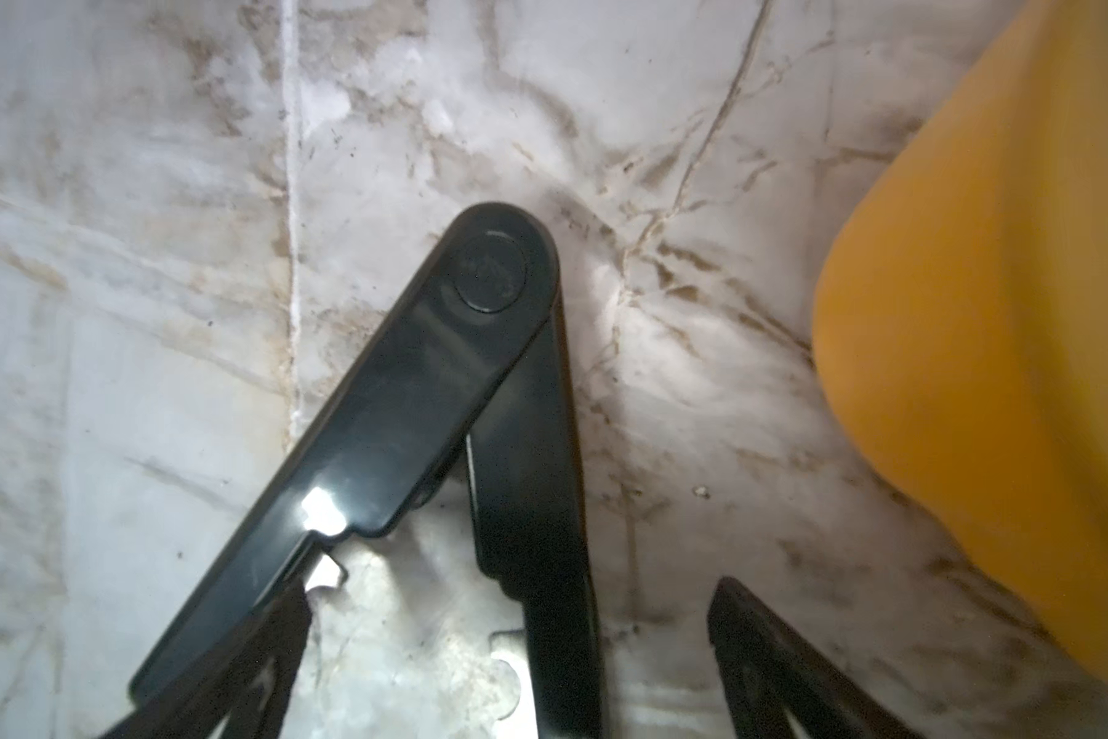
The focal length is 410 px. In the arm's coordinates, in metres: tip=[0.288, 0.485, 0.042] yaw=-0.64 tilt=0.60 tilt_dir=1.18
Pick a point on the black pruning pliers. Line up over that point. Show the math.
Black pruning pliers: at (413, 383)
Going straight down, the gripper lands at: (515, 596)
Offset right in the picture ≈ -0.022 m
Offset up in the picture ≈ 0.047 m
Picture right, in the arm's axes = (cos(yaw), sin(yaw)) = (cos(-0.64), sin(-0.64)) = (0.802, -0.597)
Picture up, in the arm's axes = (-sin(yaw), cos(yaw)) = (0.597, 0.802)
Move = offset right · picture right + offset up · picture up = -0.022 · (0.802, -0.597) + 0.047 · (0.597, 0.802) = (0.010, 0.051) m
New position = tip + move = (0.288, 0.485) + (0.010, 0.051) = (0.298, 0.536) m
Length of the move = √(0.010² + 0.051²) = 0.052 m
Lined up before the move (within 0.02 m)? 0.052 ≥ 0.02, so no
